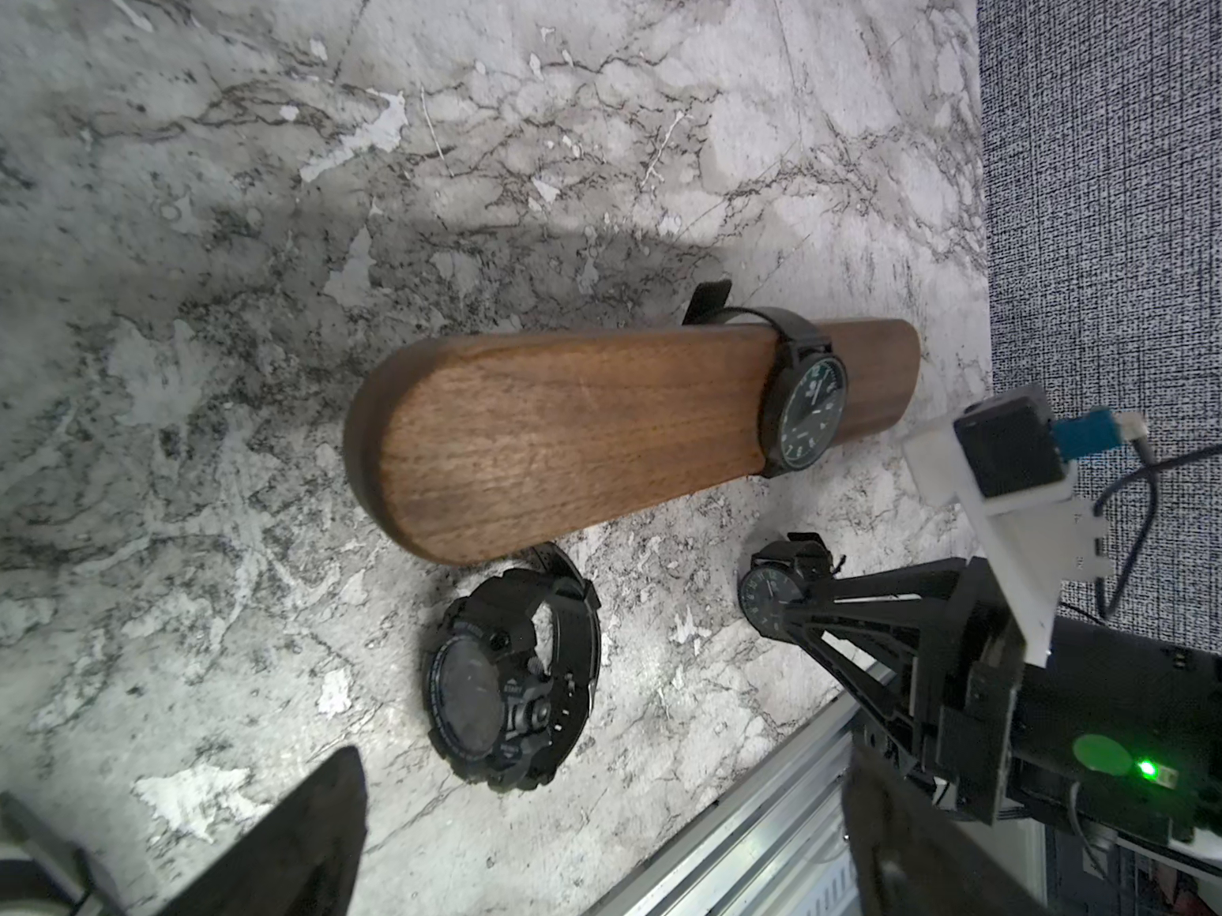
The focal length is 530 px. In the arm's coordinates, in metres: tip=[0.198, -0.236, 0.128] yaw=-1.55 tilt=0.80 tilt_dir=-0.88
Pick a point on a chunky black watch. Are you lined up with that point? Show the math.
Chunky black watch: at (507, 711)
Spot straight below the gripper: (388, 625)
Offset right in the image ~ 0.021 m
Offset up in the image ~ -0.019 m
Image right, in the arm's axes = (cos(yaw), sin(yaw)) = (cos(-1.55), sin(-1.55)) = (0.021, -1.000)
Image up, in the arm's axes = (-sin(yaw), cos(yaw)) = (1.000, 0.021)
Move = offset right * image right + offset up * image up = 0.021 * (0.021, -1.000) + (-0.019) * (1.000, 0.021) = (-0.019, -0.021) m
Target = tip + move = (0.198, -0.236) + (-0.019, -0.021) = (0.179, -0.257) m
Length of the move = sqrt((-0.019)**2 + (-0.021)**2) = 0.028 m
Lined up (within 0.02 m)? 0.028 >= 0.02, so no
